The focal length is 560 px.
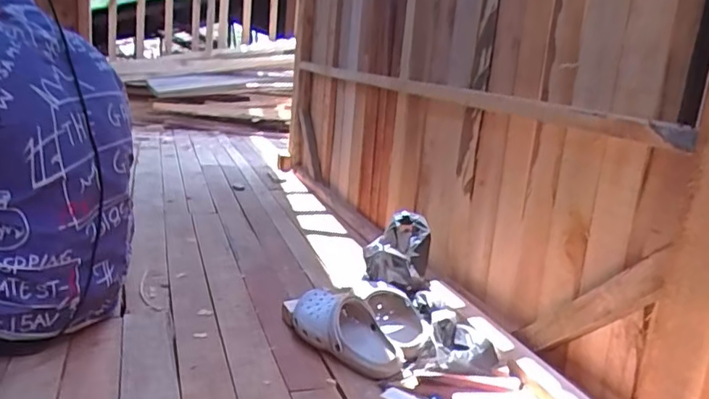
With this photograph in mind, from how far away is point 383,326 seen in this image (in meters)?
1.17

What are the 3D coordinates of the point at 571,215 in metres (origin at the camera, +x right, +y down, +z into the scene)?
(0.386, 0.029, 0.994)

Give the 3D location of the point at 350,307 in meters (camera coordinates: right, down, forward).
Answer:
(-0.008, 0.217, 1.128)

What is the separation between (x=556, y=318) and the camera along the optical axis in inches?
40.03

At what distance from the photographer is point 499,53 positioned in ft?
3.90

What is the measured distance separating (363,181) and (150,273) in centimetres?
83.1

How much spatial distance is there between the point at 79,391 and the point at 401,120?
1.05m

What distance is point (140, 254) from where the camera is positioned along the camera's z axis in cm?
147.1

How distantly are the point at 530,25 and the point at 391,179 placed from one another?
0.72 m

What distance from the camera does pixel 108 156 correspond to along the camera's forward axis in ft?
3.56

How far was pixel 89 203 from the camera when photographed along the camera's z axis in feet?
3.39

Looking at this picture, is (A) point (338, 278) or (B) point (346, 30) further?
(B) point (346, 30)

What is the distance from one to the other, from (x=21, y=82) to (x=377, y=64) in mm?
1126

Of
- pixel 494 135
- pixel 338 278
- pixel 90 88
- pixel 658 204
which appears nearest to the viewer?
pixel 658 204

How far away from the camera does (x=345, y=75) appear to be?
1.98m

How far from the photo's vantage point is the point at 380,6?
1.76 metres

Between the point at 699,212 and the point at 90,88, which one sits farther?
the point at 90,88

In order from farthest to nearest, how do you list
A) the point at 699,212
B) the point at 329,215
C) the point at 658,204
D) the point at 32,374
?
1. the point at 329,215
2. the point at 32,374
3. the point at 658,204
4. the point at 699,212

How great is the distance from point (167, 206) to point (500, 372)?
4.394ft

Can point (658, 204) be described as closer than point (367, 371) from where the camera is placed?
Yes

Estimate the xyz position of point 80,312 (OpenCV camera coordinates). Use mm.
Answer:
(-516, 212, 1051)

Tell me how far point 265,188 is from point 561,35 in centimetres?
148.9

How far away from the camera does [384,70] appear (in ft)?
6.03
